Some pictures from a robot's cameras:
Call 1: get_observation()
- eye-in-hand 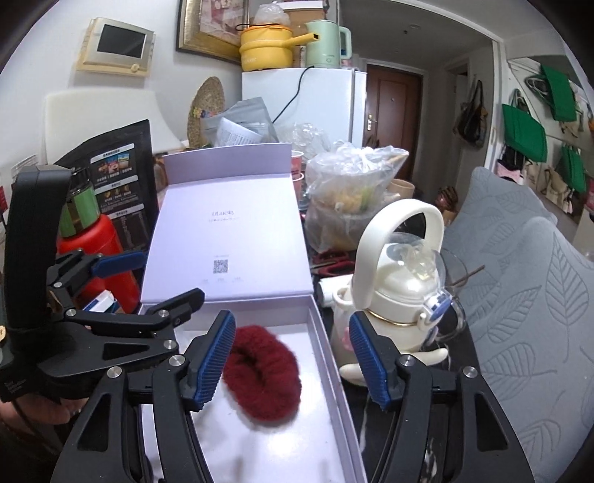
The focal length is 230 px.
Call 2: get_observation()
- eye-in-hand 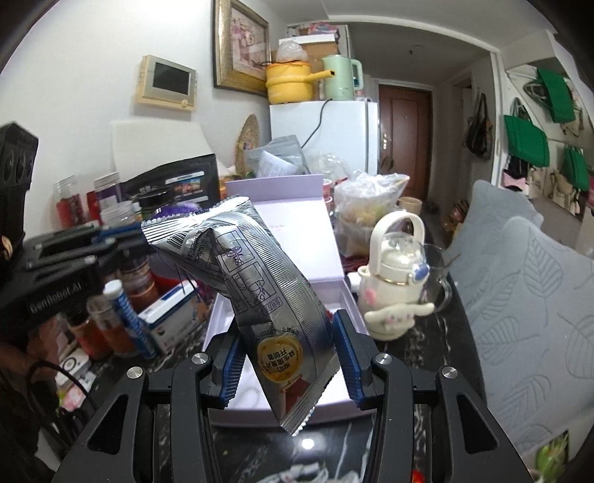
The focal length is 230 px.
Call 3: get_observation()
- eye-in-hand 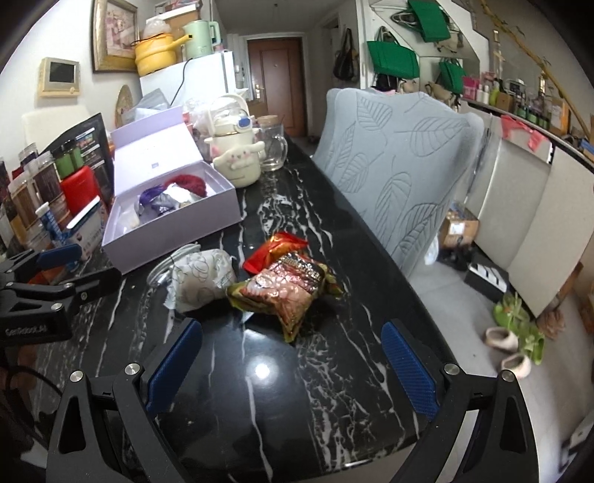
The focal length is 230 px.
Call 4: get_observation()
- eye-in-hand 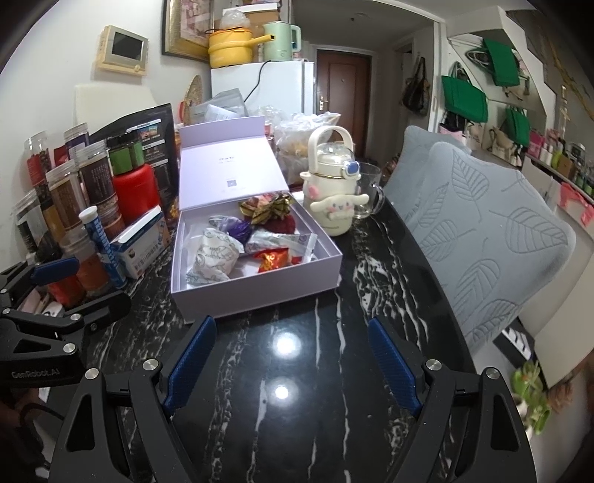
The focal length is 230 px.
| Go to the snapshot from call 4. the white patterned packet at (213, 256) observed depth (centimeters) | 29.1 |
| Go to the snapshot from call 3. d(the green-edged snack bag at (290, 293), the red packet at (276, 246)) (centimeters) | 7.1 |
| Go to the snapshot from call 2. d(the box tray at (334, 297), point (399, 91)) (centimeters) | 389.7 |
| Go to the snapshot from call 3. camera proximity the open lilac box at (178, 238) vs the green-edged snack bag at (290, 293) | green-edged snack bag |
